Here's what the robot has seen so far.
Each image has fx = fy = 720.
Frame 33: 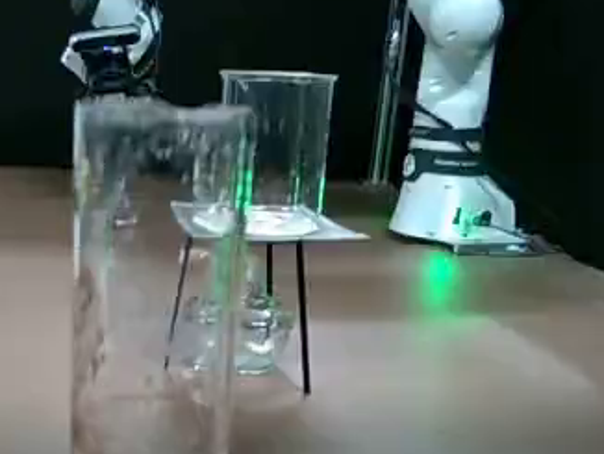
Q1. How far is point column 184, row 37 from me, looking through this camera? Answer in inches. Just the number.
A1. 66.3

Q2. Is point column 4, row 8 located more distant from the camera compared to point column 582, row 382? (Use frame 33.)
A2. yes

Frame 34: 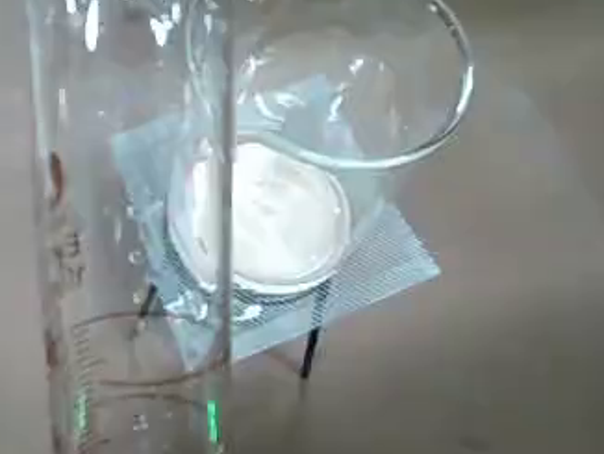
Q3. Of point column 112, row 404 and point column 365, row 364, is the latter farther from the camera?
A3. yes

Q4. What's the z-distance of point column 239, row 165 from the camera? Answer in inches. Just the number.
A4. 13.7

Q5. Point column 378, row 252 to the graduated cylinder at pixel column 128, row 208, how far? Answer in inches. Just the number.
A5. 10.3

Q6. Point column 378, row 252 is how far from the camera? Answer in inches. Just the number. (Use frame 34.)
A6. 14.3

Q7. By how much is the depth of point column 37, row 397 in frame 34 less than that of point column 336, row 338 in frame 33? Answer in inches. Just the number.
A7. 12.2

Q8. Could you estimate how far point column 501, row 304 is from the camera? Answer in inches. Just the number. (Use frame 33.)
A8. 35.1

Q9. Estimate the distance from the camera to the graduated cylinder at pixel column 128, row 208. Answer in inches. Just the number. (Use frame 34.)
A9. 4.3

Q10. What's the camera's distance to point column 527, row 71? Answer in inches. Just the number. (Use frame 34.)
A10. 24.8

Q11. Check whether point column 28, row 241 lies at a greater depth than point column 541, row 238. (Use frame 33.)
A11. no

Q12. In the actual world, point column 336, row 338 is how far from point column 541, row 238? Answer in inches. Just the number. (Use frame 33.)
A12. 27.3

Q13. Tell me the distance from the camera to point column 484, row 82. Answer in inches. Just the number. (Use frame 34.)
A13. 24.2

